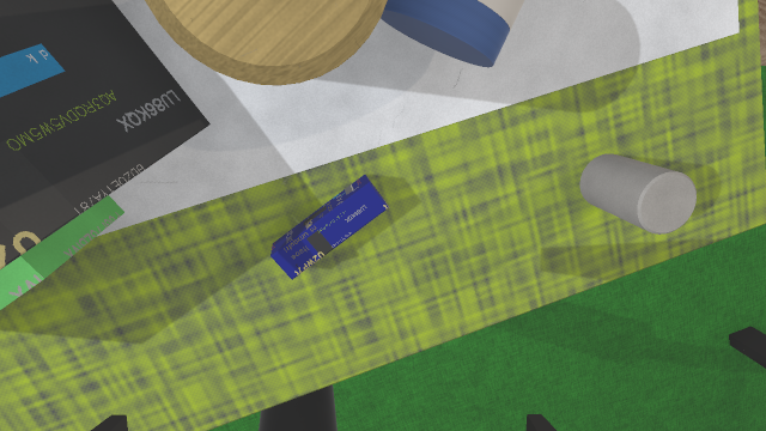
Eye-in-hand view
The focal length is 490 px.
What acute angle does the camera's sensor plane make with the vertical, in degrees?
71°

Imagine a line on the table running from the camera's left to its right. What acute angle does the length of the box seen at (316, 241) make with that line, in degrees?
36°

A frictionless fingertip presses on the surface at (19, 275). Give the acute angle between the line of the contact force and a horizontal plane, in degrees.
90°

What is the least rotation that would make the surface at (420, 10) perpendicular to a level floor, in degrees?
58°

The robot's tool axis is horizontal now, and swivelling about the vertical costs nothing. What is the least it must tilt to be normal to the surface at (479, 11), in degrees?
79°

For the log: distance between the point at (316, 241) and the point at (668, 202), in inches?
6.5 inches

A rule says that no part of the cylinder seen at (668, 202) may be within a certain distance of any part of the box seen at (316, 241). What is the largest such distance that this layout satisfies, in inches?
4.3 inches

